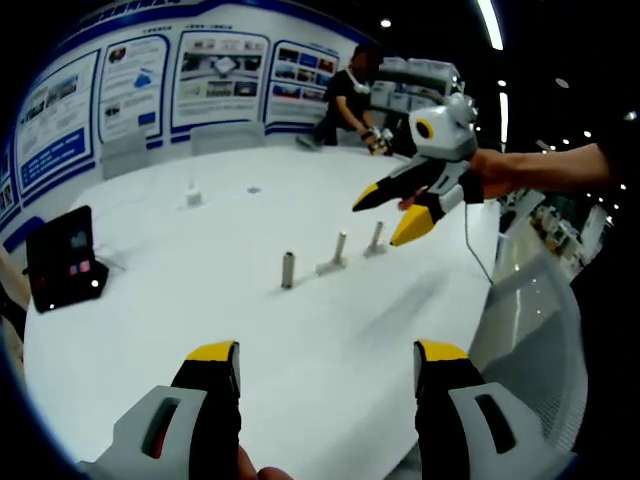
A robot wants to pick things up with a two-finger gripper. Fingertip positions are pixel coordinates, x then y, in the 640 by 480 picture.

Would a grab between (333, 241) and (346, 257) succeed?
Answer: Yes

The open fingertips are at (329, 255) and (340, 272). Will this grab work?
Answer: No

